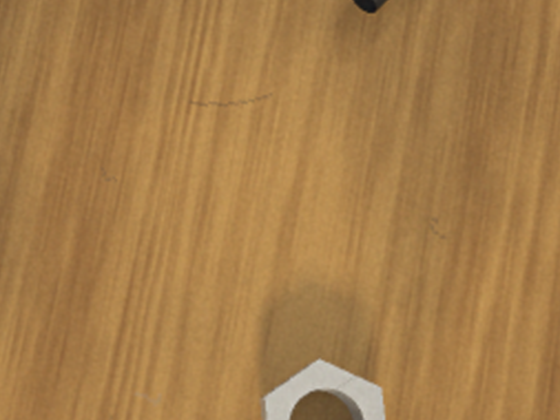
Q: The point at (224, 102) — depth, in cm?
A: 17.5
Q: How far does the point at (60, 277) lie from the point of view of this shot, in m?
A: 0.164
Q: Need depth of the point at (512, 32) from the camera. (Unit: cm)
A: 18.3
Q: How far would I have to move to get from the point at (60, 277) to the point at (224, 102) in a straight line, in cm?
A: 4.4
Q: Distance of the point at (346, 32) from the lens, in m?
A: 0.180
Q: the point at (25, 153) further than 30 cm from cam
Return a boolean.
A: False
